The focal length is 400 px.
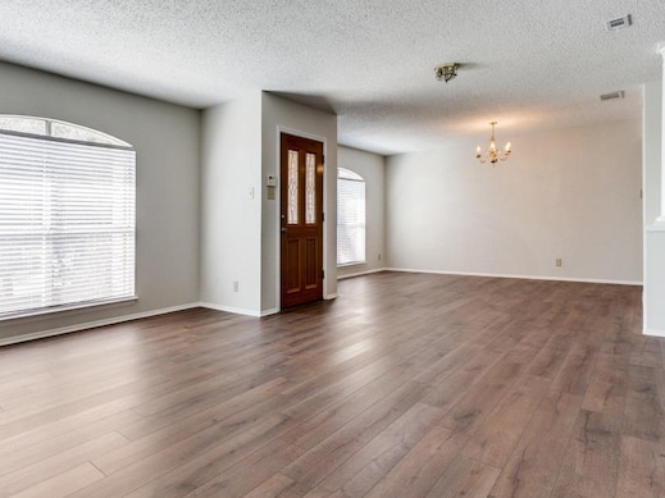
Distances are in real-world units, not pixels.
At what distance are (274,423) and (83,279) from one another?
10.4 feet

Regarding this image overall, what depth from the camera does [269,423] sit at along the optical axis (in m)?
2.15

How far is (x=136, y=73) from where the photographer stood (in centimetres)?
396

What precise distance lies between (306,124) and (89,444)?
4.42 metres

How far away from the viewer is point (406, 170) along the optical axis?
356 inches

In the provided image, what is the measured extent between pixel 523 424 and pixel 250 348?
216cm

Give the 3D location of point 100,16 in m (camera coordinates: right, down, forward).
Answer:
(-1.72, -1.73, 2.87)

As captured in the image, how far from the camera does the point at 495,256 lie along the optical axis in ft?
26.2

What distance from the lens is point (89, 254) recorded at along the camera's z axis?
4.21m

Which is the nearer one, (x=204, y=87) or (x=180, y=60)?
(x=180, y=60)

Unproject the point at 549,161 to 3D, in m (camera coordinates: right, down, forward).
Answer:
(3.87, -1.57, 7.31)

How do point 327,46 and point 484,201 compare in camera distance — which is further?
point 484,201

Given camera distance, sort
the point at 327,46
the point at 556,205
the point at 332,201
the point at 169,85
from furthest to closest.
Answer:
the point at 556,205, the point at 332,201, the point at 169,85, the point at 327,46

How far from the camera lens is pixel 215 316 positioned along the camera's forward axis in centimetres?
472

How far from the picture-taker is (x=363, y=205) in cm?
874

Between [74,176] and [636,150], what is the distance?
797 centimetres

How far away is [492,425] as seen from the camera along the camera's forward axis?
2.14 metres

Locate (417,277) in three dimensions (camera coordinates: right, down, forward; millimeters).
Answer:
(1686, 559, 8137)

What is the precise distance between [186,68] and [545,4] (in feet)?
10.3

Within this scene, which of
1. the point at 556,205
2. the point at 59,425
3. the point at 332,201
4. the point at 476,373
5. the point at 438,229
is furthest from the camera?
the point at 438,229

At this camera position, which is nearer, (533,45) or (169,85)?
(533,45)

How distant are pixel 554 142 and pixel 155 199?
21.9 ft

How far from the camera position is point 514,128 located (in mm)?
6978
